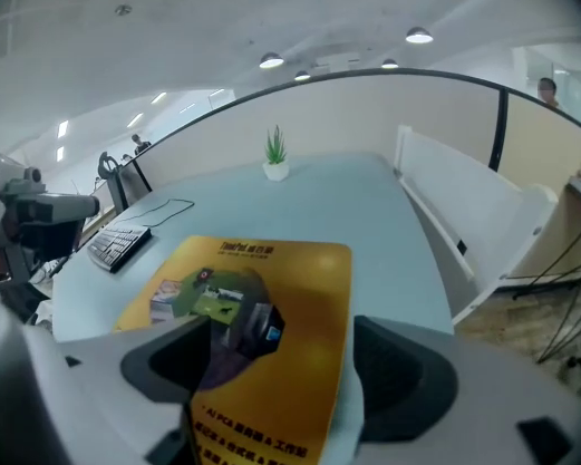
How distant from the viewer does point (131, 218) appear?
53.3 cm

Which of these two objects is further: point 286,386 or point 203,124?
point 203,124

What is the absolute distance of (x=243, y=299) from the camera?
16.8 cm

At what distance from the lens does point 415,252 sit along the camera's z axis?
17.4 centimetres

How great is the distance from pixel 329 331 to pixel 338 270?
6.6 cm

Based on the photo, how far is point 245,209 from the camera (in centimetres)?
33.8

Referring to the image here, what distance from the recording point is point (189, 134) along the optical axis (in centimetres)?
63.2

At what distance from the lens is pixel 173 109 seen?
3.93 metres

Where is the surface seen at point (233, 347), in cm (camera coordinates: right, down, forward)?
(-5.0, 10.5, 12.9)

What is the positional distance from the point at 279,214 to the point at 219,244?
0.379 feet

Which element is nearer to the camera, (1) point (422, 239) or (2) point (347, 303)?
(2) point (347, 303)

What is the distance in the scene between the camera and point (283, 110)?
1.634ft

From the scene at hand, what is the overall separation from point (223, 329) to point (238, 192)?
0.35 meters

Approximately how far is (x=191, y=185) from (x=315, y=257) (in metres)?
0.65

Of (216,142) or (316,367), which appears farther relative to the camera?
(216,142)

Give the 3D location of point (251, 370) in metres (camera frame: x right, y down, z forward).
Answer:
(-0.031, 0.114, 0.112)

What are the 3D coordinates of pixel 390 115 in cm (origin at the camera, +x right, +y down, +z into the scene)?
(31.3, -36.0, 41.7)

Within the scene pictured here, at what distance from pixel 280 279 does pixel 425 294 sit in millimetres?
151

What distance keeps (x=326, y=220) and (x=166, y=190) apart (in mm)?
837

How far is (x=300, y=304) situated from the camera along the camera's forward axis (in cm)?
15.4

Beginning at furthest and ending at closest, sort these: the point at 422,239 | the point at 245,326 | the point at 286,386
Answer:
the point at 422,239
the point at 245,326
the point at 286,386

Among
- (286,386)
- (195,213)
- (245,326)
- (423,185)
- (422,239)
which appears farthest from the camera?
(195,213)

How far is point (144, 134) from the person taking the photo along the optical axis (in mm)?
4301
